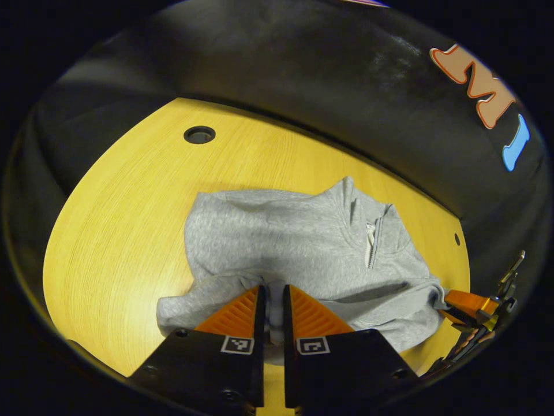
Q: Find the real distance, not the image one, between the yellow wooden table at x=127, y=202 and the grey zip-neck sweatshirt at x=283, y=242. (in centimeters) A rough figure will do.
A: 20 cm
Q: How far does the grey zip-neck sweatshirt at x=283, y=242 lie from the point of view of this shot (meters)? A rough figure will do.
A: 0.20 m
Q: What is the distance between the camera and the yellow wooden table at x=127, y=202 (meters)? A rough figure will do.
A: 0.17 m
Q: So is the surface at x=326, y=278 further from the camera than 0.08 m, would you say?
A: yes
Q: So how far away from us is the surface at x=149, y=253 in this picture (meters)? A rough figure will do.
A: 0.16 m
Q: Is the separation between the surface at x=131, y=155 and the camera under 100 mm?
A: no
